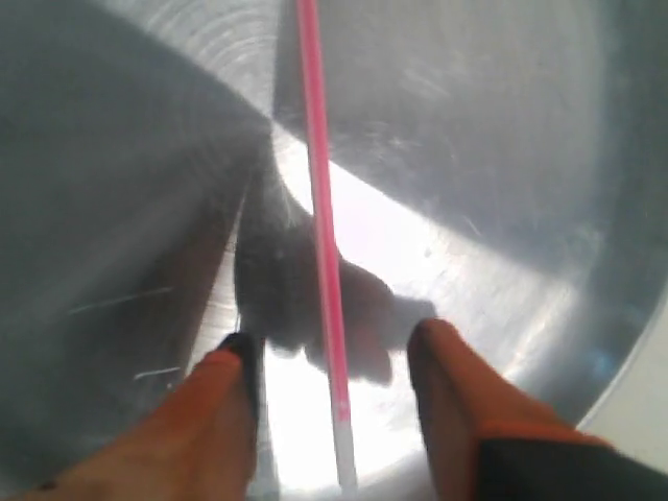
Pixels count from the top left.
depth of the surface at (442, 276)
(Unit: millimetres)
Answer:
roughly 160 millimetres
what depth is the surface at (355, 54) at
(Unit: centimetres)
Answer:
roughly 14.7 centimetres
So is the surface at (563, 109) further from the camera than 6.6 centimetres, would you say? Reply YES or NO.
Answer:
YES
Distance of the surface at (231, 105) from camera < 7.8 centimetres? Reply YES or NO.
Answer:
NO
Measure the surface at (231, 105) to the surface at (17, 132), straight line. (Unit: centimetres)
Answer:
roughly 5.3 centimetres
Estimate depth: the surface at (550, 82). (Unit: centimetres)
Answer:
roughly 16.1 centimetres
